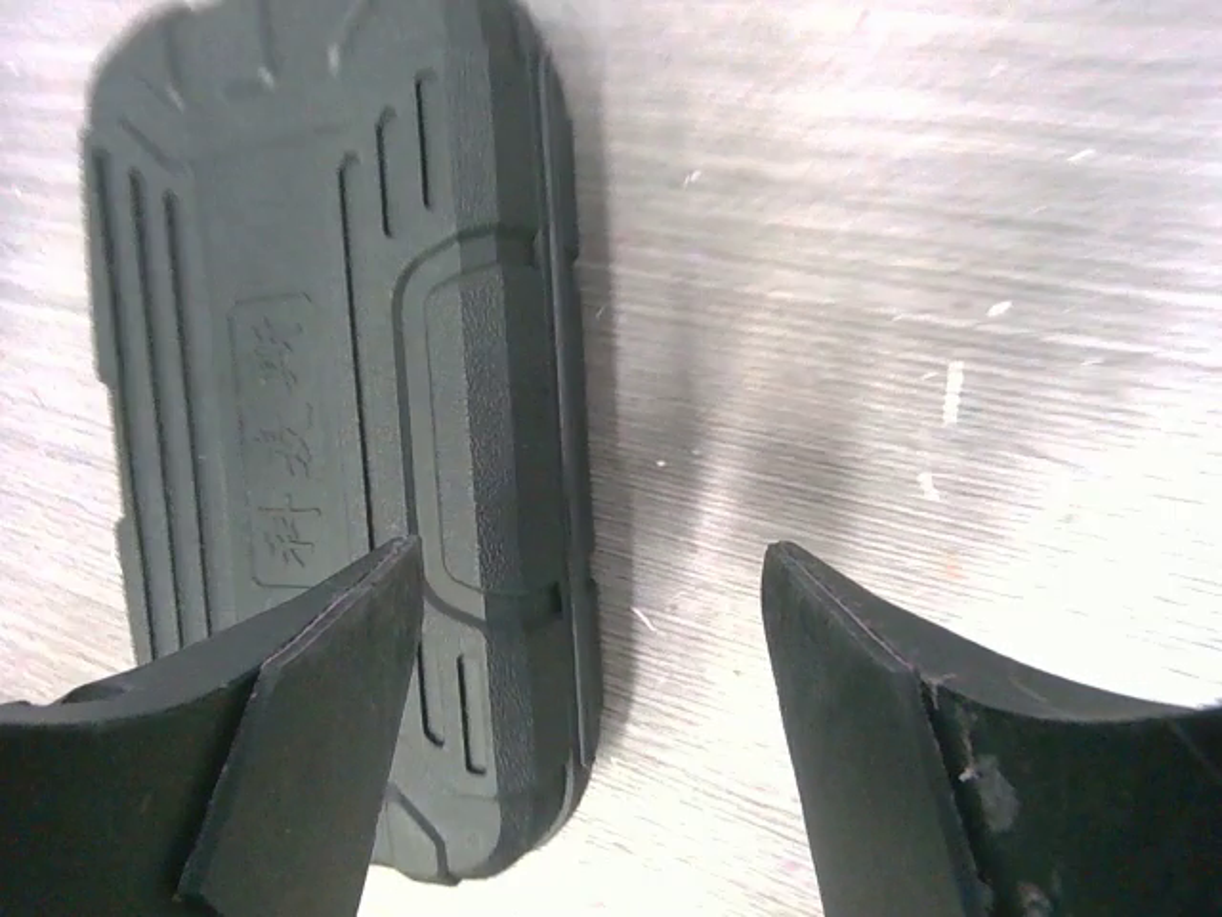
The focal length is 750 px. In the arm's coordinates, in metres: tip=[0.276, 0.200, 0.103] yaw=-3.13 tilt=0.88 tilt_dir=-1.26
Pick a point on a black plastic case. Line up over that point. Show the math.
Black plastic case: pixel (333, 209)
Where the gripper would land: (691, 511)
Gap right in the image ≈ -0.077 m
Gap up in the image ≈ 0.082 m
Image right, in the arm's axes = (cos(yaw), sin(yaw)) = (cos(-3.13), sin(-3.13)) = (-1.000, -0.012)
Image up, in the arm's axes = (-sin(yaw), cos(yaw)) = (0.012, -1.000)
Move = gap right · image right + gap up · image up = -0.077 · (-1.000, -0.012) + 0.082 · (0.012, -1.000) = (0.078, -0.081) m
Target = tip + move = (0.276, 0.200) + (0.078, -0.081) = (0.354, 0.119) m
Distance to move = √(0.078² + (-0.081)²) = 0.112 m
Lined up before moving (within 0.02 m)? 0.112 ≥ 0.02, so no
